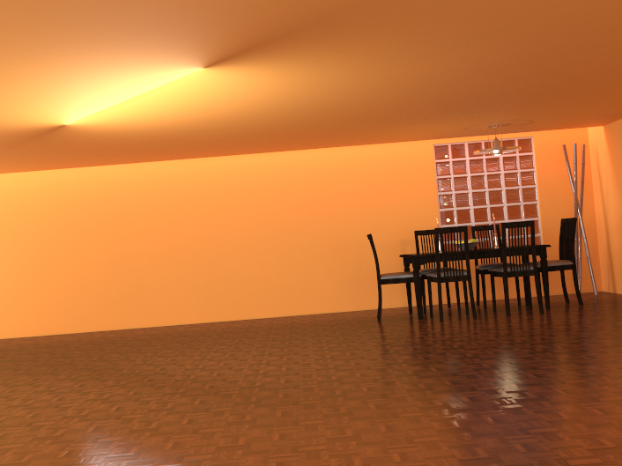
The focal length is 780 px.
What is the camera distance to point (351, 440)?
9.66ft

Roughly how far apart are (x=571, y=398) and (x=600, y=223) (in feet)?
17.7

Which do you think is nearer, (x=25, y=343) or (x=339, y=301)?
(x=25, y=343)

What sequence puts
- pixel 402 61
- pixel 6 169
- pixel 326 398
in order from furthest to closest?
1. pixel 6 169
2. pixel 402 61
3. pixel 326 398

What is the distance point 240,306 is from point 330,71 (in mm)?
4359

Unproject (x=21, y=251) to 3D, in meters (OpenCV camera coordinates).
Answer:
(-3.10, 0.20, 8.32)

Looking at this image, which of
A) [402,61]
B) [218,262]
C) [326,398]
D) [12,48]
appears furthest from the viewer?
[218,262]

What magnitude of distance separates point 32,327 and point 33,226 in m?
1.07

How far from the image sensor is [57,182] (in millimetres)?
8339

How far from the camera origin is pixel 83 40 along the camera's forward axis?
3.39m

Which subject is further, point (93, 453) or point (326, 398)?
point (326, 398)

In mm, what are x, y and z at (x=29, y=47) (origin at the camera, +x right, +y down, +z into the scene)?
(-1249, -825, 3429)

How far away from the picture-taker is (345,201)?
27.5 feet

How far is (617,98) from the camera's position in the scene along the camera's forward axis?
6264mm

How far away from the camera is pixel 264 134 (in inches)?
262

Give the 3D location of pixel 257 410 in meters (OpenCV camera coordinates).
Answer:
(-0.25, 0.82, 3.60)

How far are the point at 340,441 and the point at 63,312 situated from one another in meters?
6.05

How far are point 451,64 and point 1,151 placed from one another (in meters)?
3.86

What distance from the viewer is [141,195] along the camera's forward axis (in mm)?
8349

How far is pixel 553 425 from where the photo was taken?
2.93m

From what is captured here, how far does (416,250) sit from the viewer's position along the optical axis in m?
7.89

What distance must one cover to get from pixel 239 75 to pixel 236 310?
4385mm
